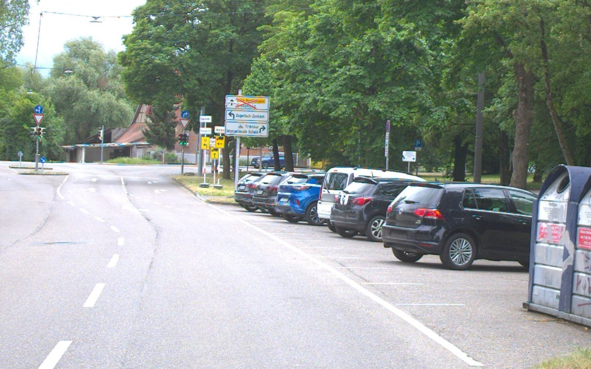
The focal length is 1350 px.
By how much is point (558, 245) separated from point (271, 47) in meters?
56.9

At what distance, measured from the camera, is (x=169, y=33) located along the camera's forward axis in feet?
260

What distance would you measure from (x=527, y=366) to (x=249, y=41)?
6875 centimetres

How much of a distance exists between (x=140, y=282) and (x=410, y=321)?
19.0ft

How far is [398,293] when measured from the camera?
17203 mm

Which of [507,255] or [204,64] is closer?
[507,255]

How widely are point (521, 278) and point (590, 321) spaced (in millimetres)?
7678

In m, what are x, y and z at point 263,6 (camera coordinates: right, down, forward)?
(-1.91, -10.44, 79.24)

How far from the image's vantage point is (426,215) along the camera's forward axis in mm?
22089

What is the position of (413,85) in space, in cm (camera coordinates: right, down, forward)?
(448, -375, 5110)

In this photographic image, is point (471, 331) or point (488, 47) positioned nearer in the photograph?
point (471, 331)

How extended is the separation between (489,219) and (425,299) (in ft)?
19.5

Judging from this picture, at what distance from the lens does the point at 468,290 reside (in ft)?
59.6

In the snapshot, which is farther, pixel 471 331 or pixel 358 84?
pixel 358 84

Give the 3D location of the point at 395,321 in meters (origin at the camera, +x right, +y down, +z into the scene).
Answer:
(1.02, 1.40, 13.82)

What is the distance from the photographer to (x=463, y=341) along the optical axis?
12393 mm

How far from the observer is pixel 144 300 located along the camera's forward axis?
637 inches

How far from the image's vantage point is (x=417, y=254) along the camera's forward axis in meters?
23.4

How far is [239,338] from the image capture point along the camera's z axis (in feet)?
41.2

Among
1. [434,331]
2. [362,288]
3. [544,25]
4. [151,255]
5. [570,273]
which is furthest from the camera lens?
[544,25]

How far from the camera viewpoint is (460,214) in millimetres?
22052

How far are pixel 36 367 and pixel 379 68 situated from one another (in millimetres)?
40794

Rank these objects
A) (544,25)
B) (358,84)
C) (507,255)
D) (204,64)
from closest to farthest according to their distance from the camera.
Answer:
1. (507,255)
2. (544,25)
3. (358,84)
4. (204,64)
